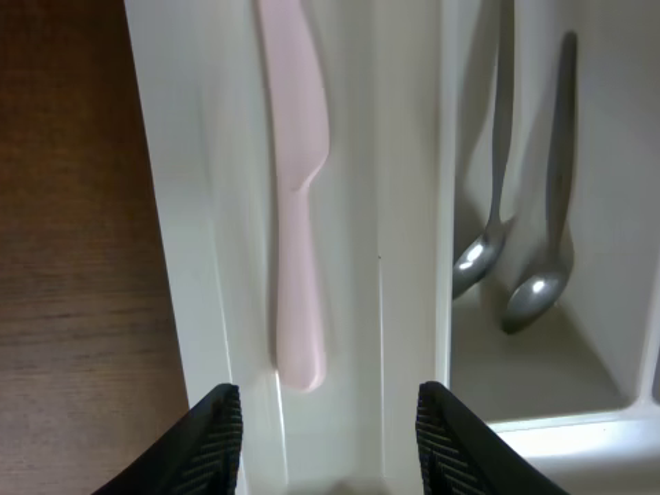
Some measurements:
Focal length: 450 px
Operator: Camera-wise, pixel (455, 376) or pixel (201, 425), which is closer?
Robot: Pixel (201, 425).
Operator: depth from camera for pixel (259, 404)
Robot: 218 mm.
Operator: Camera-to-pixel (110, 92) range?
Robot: 176 mm.
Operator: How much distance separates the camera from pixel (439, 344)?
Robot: 171 mm.
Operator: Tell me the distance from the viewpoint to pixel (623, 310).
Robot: 176 mm.
